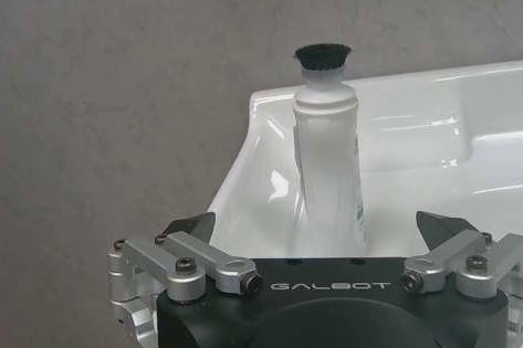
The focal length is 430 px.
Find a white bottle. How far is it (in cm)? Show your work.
Location: (330, 217)
Edge pixels: (295, 150), (357, 150)
Apparent span = 357 − 295 = 62 px
True span ≈ 3.7 cm
Distance = focal length × true span ÷ apparent span = 430 × 3.7 ÷ 62 = 25.7 cm
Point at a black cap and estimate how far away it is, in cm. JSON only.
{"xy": [325, 56], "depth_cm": 24.1}
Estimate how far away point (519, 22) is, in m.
0.413
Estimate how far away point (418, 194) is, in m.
0.354
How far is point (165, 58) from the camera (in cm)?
46.7
